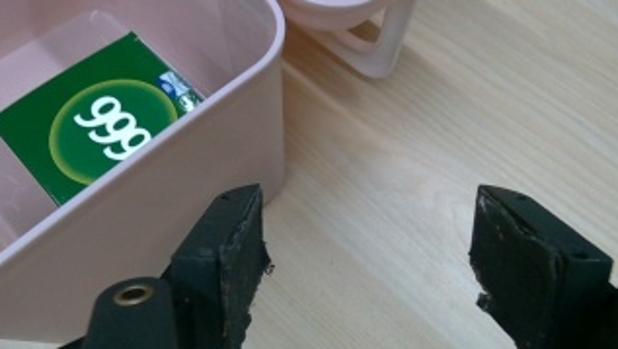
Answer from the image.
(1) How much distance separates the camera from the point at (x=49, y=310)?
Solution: 15.4 centimetres
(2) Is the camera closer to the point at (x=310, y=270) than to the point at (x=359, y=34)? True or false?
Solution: true
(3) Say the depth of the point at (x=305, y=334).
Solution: 22.7 centimetres
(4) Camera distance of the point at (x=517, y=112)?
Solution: 29.1 centimetres
